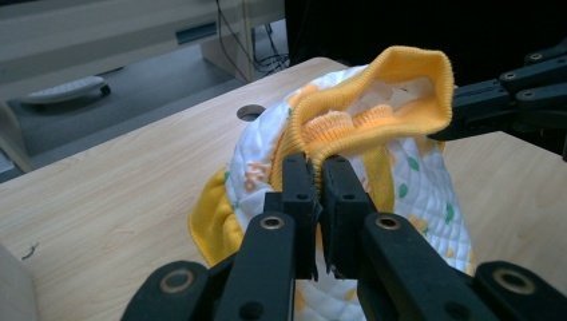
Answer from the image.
Operator: Compare the depth of point (55,48) and point (183,257). Which is farther? Use a full sentence.
Robot: Checking point (55,48) against point (183,257), the farther from the camera turns out to be point (55,48).
Operator: Checking: how far is point (183,257) from point (55,48)? Use a full sentence.
Robot: Measured in 3D, the distance from point (183,257) to point (55,48) is 1141 mm.
Operator: Is point (79,67) at a shallower depth than point (415,100)? Return a boolean.
Robot: false
